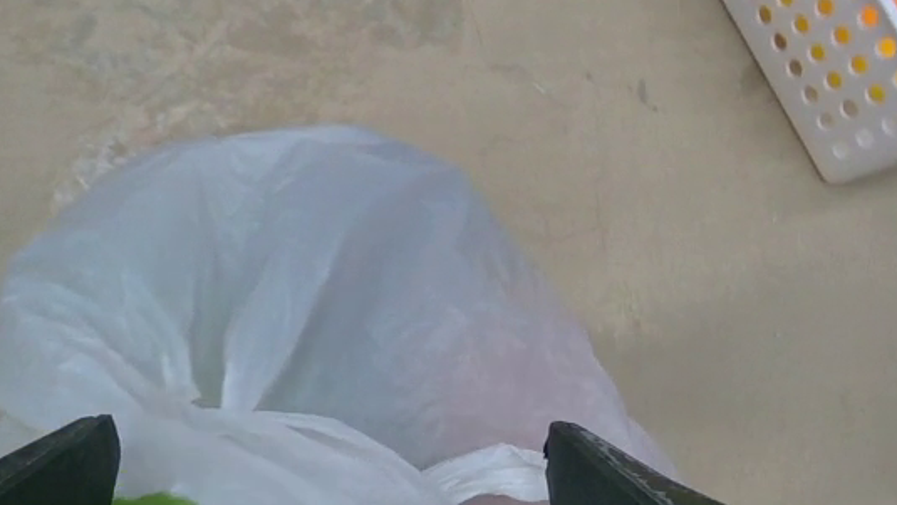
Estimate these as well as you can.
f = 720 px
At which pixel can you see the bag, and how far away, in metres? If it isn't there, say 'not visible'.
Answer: (316, 296), 0.225 m
